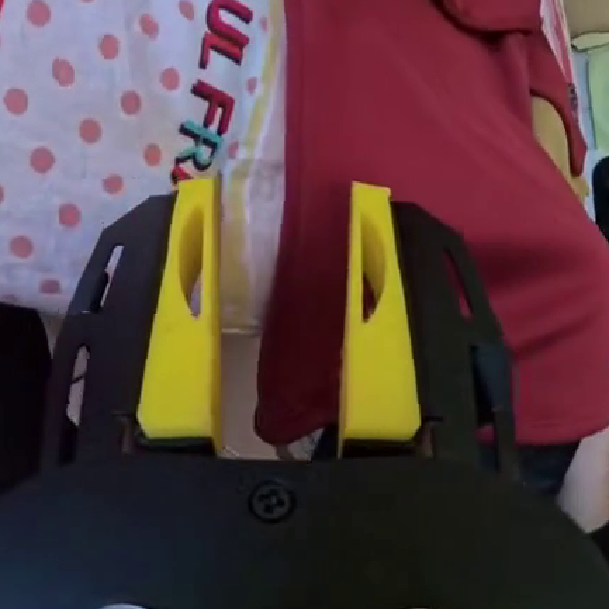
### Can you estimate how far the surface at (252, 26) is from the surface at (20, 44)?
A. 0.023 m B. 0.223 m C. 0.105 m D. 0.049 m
C

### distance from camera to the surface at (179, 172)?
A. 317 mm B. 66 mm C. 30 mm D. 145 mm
D

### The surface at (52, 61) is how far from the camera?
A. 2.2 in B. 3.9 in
B

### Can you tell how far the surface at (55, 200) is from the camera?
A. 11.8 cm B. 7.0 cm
A

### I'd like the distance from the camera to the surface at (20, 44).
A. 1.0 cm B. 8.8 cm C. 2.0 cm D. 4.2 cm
B

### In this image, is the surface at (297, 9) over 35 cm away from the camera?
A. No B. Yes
A

